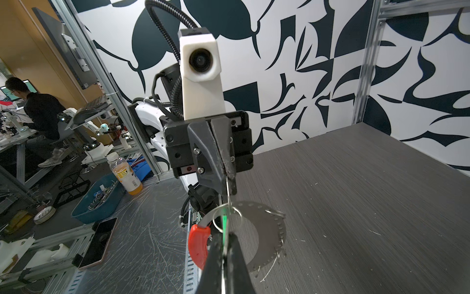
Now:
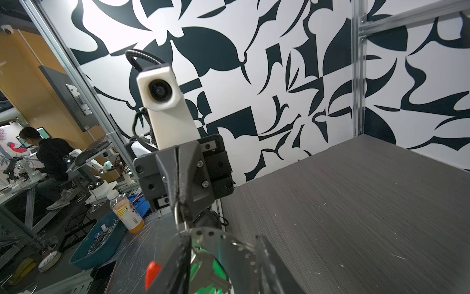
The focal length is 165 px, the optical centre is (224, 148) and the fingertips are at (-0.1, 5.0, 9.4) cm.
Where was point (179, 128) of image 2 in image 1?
[208, 101]
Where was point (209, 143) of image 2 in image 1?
[235, 119]
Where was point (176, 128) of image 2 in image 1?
[206, 101]
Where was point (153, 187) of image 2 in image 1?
[179, 156]
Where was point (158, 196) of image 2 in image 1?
[182, 165]
